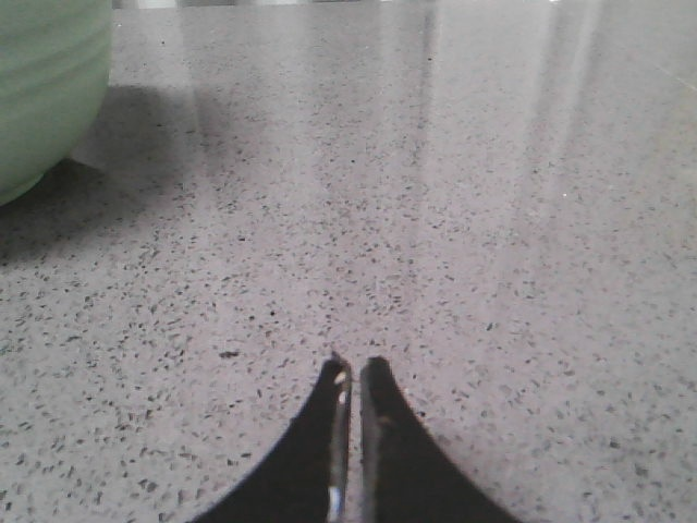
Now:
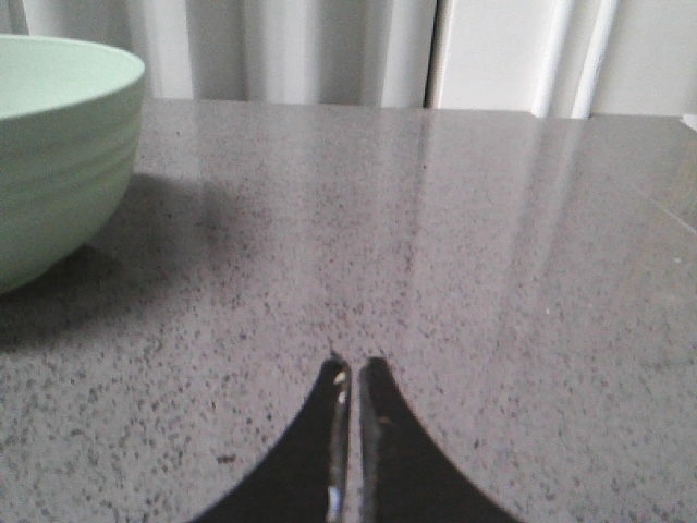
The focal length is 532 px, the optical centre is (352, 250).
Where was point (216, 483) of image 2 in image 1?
[219, 377]
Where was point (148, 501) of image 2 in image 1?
[151, 398]
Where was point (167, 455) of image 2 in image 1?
[168, 354]
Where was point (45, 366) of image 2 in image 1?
[38, 278]
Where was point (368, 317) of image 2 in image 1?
[373, 213]
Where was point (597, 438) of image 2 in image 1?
[618, 315]
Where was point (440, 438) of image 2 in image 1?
[451, 324]
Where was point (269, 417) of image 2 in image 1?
[272, 314]
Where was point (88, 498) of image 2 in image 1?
[89, 398]
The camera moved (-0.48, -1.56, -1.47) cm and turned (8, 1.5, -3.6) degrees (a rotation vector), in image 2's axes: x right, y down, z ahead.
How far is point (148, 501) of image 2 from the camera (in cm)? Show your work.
Match in image 1: (151, 398)
Lens distortion: small
With the camera's turn undone = (151, 398) rotated by (-8, -1.5, 3.6) degrees = (113, 469)
Shift in x = 113 − 148 = -35 px
Pixels from centre = 113 − 352 = -239 px
Depth = (focal length × move right − pixels from centre × move ahead) / shift = (532 × (-0.48) − (-239) × (-1.47)) / (-35) = (-255.36 − 351.33) / (-35) = -606.69 / (-35) = 17.3 cm
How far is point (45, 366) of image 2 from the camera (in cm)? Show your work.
Match in image 1: (38, 278)
Lens distortion: small
With the camera's turn undone = (38, 278) rotated by (-8, -1.5, 3.6) degrees = (10, 334)
Shift in x = 10 − 45 = -35 px
Pixels from centre = 10 − 352 = -342 px
Depth = (focal length × move right − pixels from centre × move ahead) / shift = (532 × (-0.48) − (-342) × (-1.47)) / (-35) = (-255.36 − 502.74) / (-35) = -758.1 / (-35) = 21.7 cm
